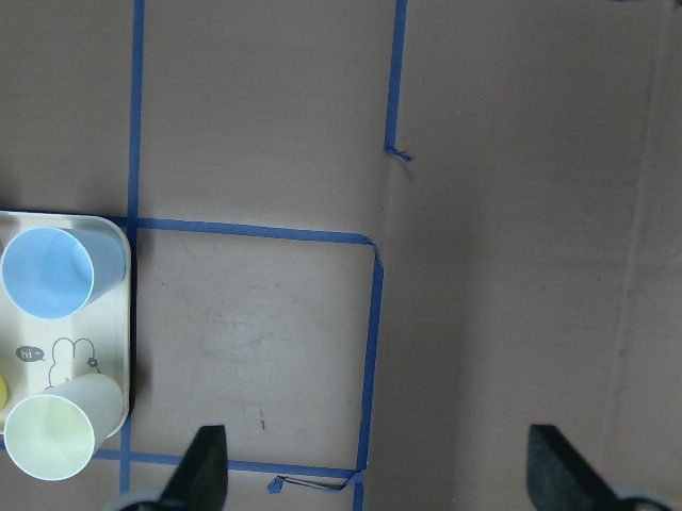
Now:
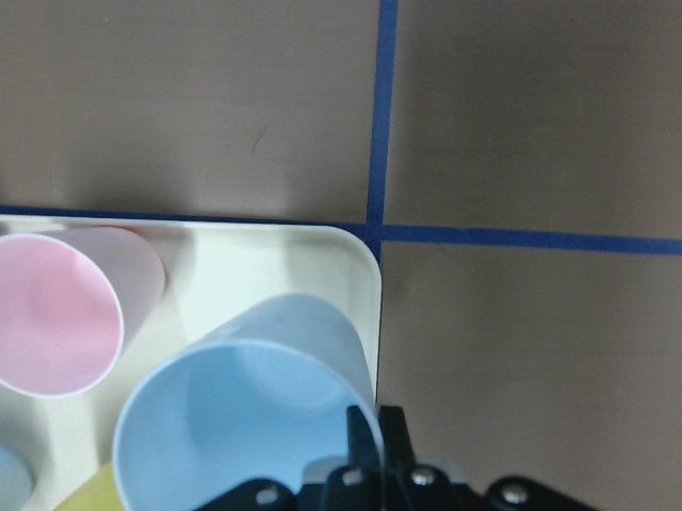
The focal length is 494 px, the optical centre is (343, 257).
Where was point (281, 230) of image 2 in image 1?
[68, 217]
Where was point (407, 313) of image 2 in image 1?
[155, 275]
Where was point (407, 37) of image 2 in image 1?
[146, 105]
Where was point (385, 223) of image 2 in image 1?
[138, 217]
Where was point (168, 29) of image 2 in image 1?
[8, 98]
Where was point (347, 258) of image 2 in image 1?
[114, 237]
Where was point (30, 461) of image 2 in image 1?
out of view
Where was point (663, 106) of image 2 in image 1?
[303, 149]
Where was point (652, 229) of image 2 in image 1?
[305, 224]
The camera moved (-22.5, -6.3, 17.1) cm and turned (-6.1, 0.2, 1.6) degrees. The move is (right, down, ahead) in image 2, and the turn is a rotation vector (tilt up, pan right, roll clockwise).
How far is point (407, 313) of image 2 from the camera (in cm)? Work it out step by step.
Match in image 1: (155, 275)
Lens distortion: small
Without the rotation = (155, 275) rotated by (6.1, -0.2, -1.6) degrees = (153, 228)
Disparity in x = 153 - 407 = -254 px
Pixels from centre = 153 - 343 = -190 px
Depth = (focal length · move right - pixels from centre · move ahead) / disparity = (494 · (-22.5) - (-190) · 17.1) / (-254) = (-11115 - (-3249)) / (-254) = -7866 / (-254) = 31.0 cm
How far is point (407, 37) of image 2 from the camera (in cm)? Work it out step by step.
Match in image 1: (146, 105)
Lens distortion: small
Without the rotation = (146, 105) rotated by (6.1, -0.2, -1.6) degrees = (131, 51)
Disparity in x = 131 - 407 = -276 px
Pixels from centre = 131 - 343 = -212 px
Depth = (focal length · move right - pixels from centre · move ahead) / disparity = (494 · (-22.5) - (-212) · 17.1) / (-276) = (-11115 - (-3625.2)) / (-276) = -7489.8 / (-276) = 27.1 cm
